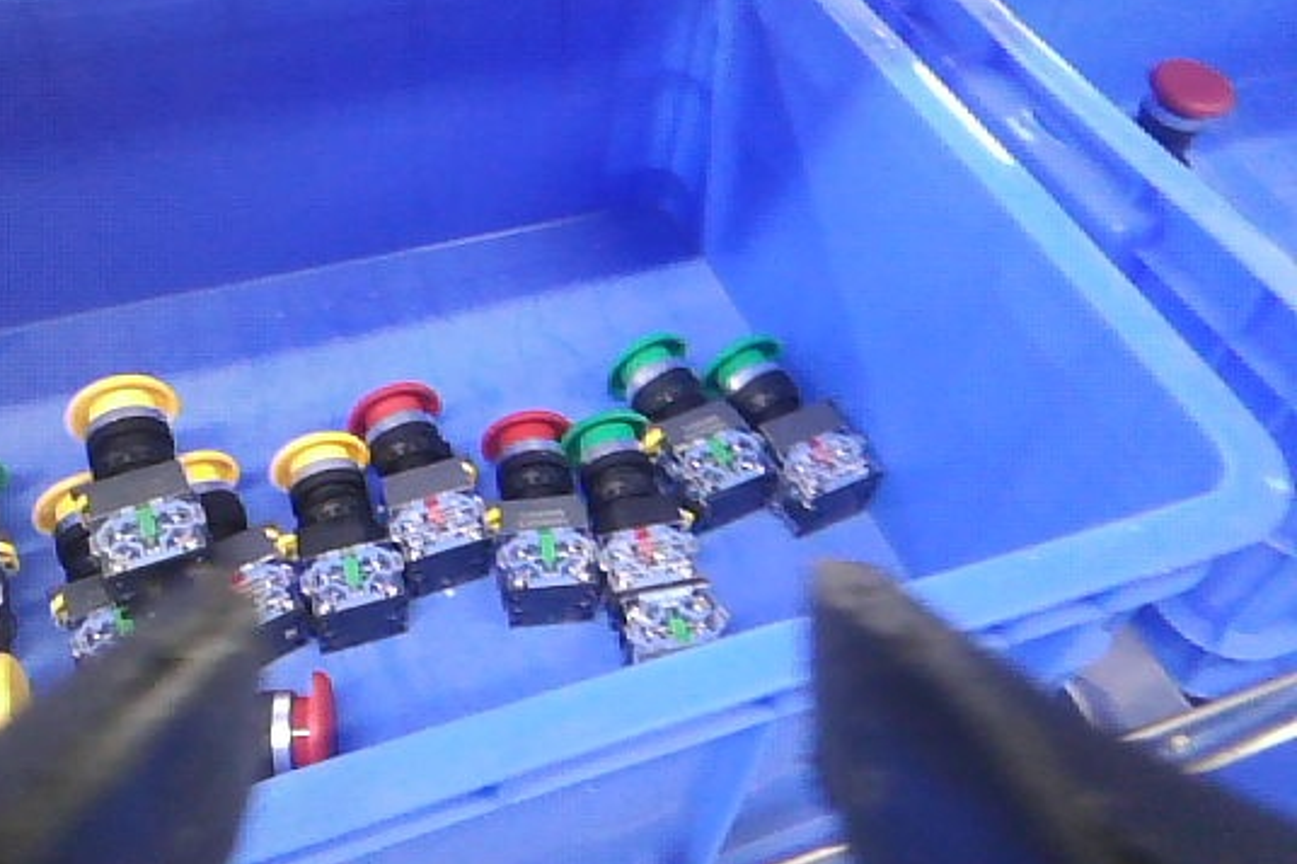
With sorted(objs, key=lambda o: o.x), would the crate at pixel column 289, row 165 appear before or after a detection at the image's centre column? before
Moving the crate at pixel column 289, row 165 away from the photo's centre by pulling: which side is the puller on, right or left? left
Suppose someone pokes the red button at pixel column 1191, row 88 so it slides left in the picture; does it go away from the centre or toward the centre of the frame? toward the centre
